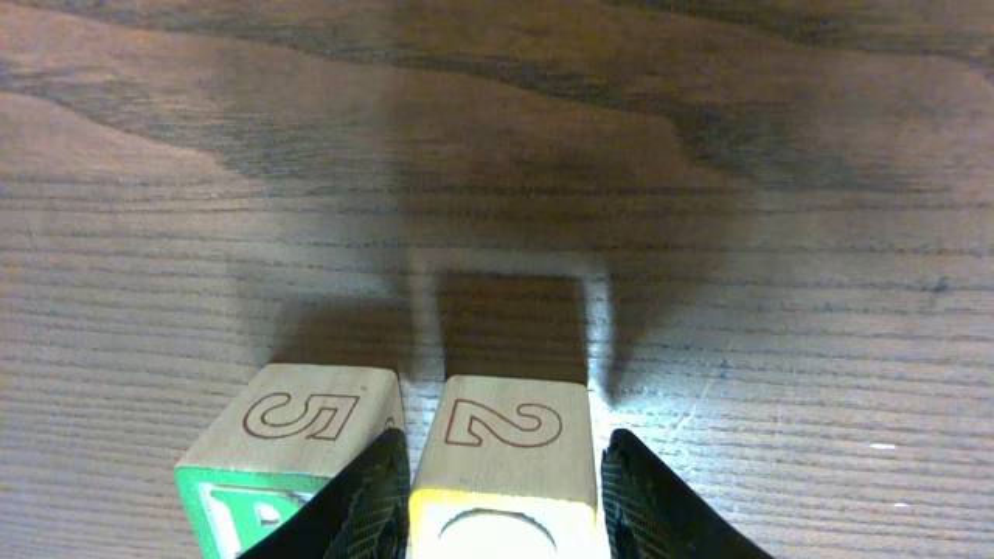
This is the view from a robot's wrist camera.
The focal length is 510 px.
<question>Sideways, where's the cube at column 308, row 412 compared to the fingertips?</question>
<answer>left: 3.4 centimeters</answer>
